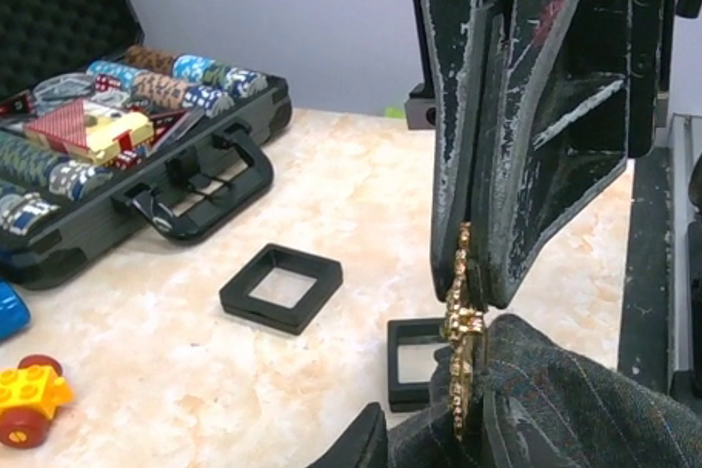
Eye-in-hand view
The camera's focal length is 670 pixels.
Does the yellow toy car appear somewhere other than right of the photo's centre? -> yes
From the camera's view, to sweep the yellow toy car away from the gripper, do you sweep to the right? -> no
